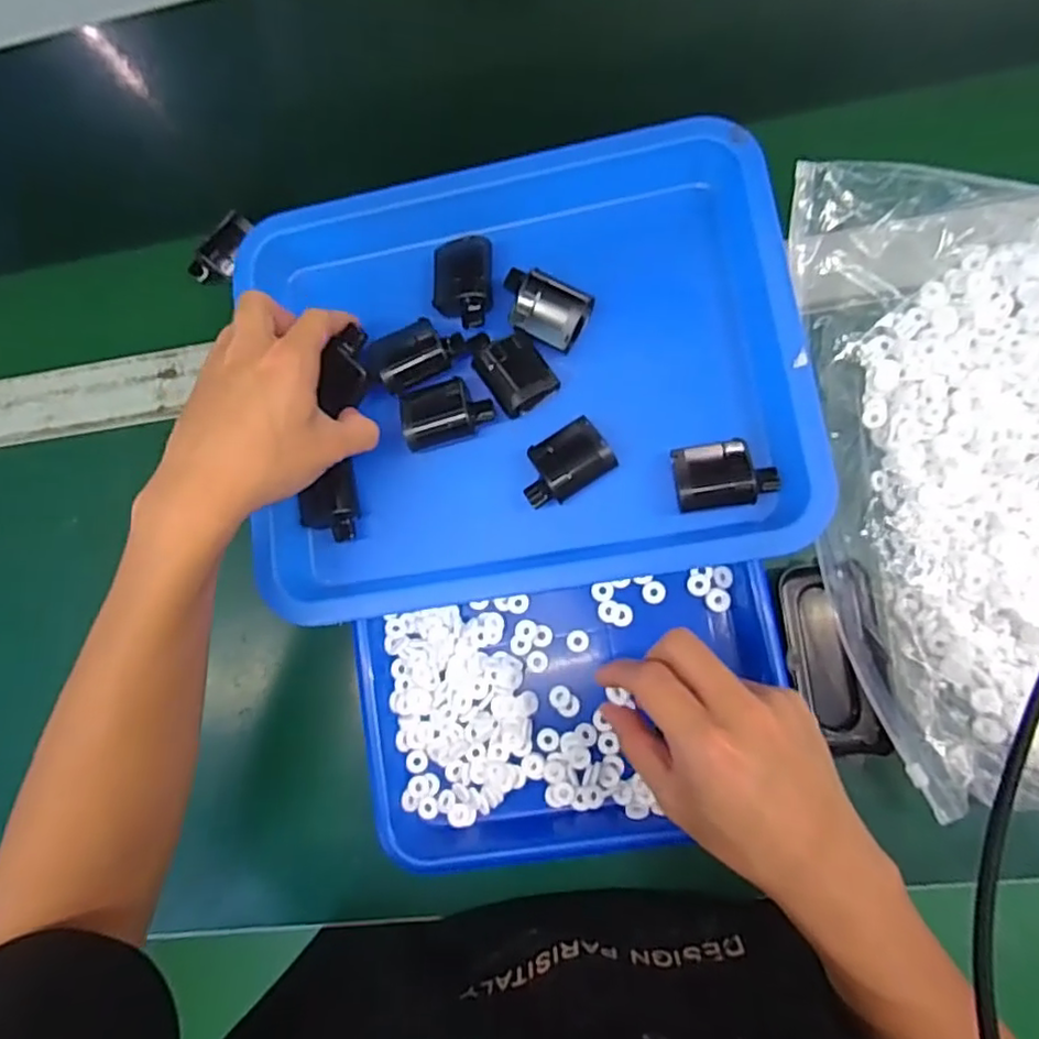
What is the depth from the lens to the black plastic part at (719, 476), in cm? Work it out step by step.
Opposite edges: (674, 484), (776, 468)
Real size parallel to the image plane: about 5.9 cm
Size in pixels = sqrt((776 - 674)^2 + (484 - 468)^2) = 103 px
Focal length: about 690 px
Depth = focal length * real size / size in pixels = 690 * 5.9 / 103 = 39.5 cm
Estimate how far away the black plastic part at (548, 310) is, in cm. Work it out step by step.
Opposite edges: (503, 282), (585, 323)
Real size parallel to the image plane: about 5.6 cm
Size in pixels = sqrt((585 - 503)^2 + (323 - 282)^2) = 92 px
Depth = focal length * real size / size in pixels = 690 * 5.6 / 92 = 42.0 cm
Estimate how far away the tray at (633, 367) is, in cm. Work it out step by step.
Opposite edges: (251, 524), (829, 438)
Real size parallel to the image plane: about 35.7 cm
Size in pixels = sqrt((829 - 251)^2 + (524 - 438)^2) = 584 px
Depth = focal length * real size / size in pixels = 690 * 35.7 / 584 = 42.2 cm
